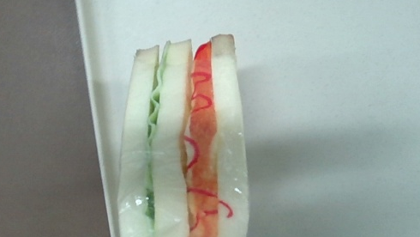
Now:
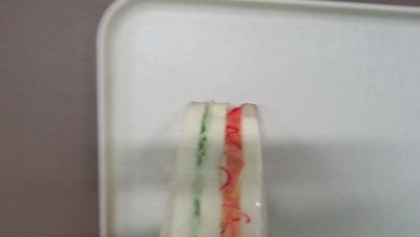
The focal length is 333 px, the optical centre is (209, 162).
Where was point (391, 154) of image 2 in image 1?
[406, 66]
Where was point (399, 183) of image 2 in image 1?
[419, 98]
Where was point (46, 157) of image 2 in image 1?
[35, 116]
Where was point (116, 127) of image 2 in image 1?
[104, 72]
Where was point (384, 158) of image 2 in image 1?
[399, 72]
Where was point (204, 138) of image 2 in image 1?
moved
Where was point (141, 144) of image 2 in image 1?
hidden
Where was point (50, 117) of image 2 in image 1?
[33, 71]
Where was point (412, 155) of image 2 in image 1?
out of view
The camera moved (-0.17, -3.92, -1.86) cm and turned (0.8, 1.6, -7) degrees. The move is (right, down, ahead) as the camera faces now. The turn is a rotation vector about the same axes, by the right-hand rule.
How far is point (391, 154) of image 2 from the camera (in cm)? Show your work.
Same point in image 1: (406, 66)
Lens distortion: small
With the camera's turn undone = (406, 66) rotated by (-0.8, -1.6, 7) degrees = (403, 96)
Shift in y = 96 - 154 = -58 px
Pixels from centre = 96 - 162 = -66 px
Depth = (focal length · move down - pixels from centre · move ahead) / shift = (333 · (-3.92) - (-66) · (-1.86)) / (-58) = (-1305.36 - 122.76) / (-58) = -1428.12 / (-58) = 24.6 cm
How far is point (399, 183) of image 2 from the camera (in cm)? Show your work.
Same point in image 1: (419, 98)
Lens distortion: small
With the camera's turn undone = (419, 98) rotated by (-0.8, -1.6, 7) degrees = (412, 129)
Shift in y = 129 - 183 = -54 px
Pixels from centre = 129 - 162 = -33 px
Depth = (focal length · move down - pixels from centre · move ahead) / shift = (333 · (-3.92) - (-33) · (-1.86)) / (-54) = (-1305.36 - 61.38) / (-54) = -1366.74 / (-54) = 25.3 cm
